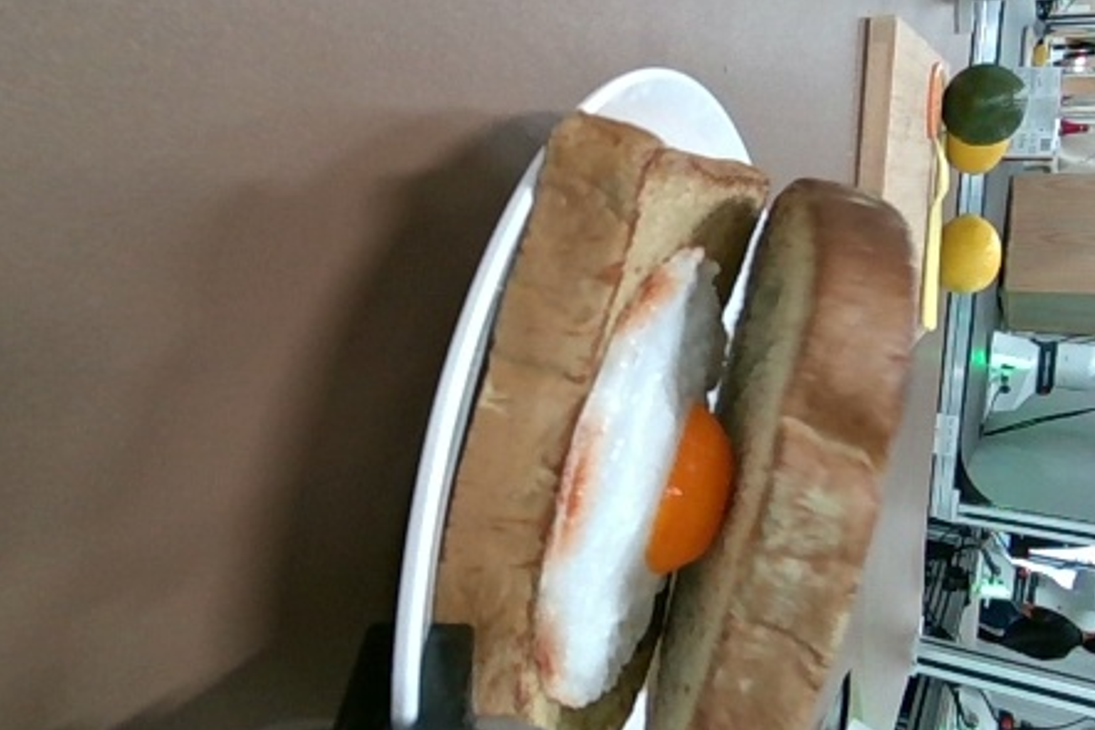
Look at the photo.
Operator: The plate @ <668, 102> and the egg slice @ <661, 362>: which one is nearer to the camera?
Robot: The egg slice.
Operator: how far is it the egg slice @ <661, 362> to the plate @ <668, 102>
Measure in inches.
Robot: 2.6 inches.
